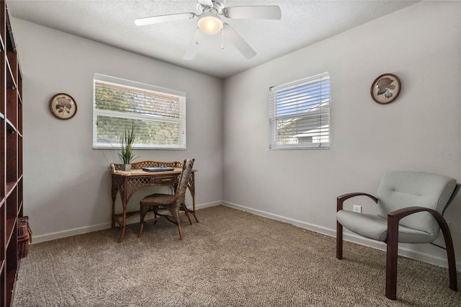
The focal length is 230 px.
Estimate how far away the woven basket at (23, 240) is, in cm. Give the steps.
Endpoints: (23, 216), (24, 257)
Actual size ≈ 34.0 cm
Apparent size = sqrt((24 - 23)^2 + (257 - 216)^2) = 41 px
Distance from the camera = focal length * actual size / apparent size = 230 * 34.0 / 41 = 190.7 cm
